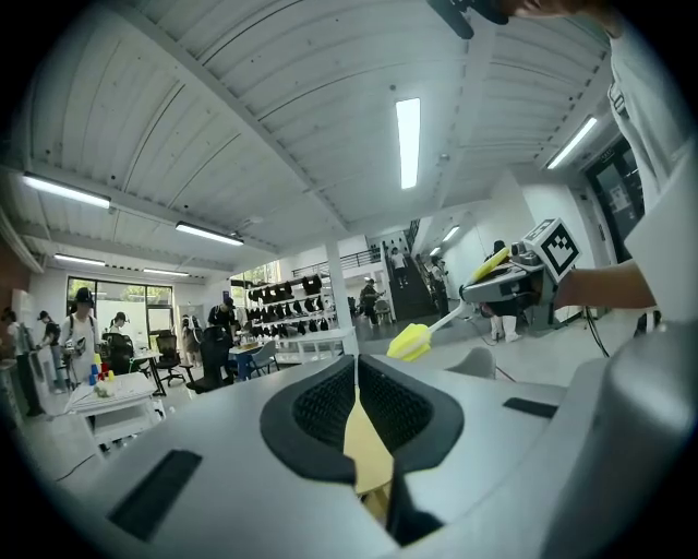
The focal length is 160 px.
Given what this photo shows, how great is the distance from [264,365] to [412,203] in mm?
4106

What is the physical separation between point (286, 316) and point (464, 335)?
370.7 cm

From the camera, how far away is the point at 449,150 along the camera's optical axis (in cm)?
164.8

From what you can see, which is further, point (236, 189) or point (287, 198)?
point (287, 198)

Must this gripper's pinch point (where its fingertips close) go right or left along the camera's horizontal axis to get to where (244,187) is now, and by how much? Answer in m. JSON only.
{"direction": "left", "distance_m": 1.426}

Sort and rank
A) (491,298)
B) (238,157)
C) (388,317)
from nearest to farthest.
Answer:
(491,298), (238,157), (388,317)

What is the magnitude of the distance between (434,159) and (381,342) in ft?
11.22

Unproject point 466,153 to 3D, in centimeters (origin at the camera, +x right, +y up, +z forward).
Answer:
(167.1, 177.8, 174.8)

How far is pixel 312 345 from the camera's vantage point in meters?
3.85

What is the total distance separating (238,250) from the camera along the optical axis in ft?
11.79

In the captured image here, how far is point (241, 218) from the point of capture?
8.203 feet

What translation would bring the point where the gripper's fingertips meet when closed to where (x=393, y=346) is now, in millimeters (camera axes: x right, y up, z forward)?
(69, -73, 168)

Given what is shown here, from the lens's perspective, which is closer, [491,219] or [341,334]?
[341,334]

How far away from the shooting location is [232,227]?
8.784 feet

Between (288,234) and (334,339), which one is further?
(288,234)

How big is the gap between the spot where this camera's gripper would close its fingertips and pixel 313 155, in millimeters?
2182

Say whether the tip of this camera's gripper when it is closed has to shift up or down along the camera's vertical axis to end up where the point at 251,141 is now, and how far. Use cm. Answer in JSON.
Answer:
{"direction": "up", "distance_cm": 142.0}

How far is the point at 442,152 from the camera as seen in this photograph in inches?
69.81

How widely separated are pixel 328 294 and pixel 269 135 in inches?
111.92

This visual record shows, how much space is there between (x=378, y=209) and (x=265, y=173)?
2.21 metres

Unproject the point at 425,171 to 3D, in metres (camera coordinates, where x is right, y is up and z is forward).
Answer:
(1.179, 1.635, 2.189)

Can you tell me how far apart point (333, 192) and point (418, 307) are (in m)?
4.54

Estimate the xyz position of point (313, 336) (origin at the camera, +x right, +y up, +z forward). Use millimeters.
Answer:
(-598, -981, 2543)

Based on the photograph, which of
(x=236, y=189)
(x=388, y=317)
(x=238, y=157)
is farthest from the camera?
(x=388, y=317)

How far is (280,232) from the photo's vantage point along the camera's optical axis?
3.36 meters

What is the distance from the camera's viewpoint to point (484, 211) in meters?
3.23

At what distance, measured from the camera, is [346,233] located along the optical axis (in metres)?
3.67
